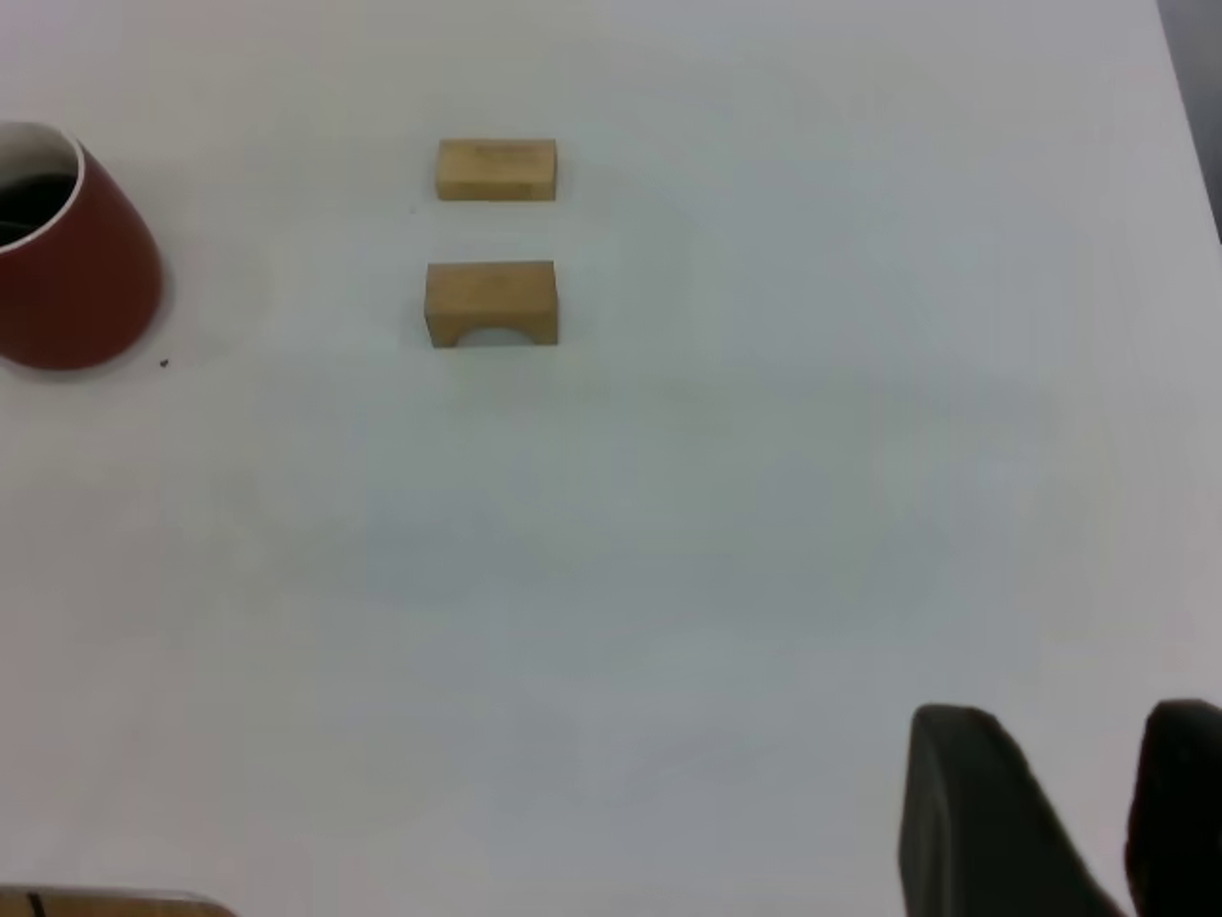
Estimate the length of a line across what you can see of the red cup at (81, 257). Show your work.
Actual size ≈ 10.4 cm
Edges: (81, 146), (81, 367)
Size in pixels = 367 − 146 = 221 px
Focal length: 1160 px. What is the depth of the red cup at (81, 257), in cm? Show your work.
Distance = focal length × actual size / size in pixels = 1160 × 10.4 / 221 = 54.6 cm
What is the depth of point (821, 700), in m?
0.479
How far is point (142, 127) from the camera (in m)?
0.622
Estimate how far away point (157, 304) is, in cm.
56.6
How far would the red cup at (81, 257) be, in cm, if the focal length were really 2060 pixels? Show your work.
Distance = focal length × actual size / size in pixels = 2060 × 10.4 / 221 = 96.9 cm
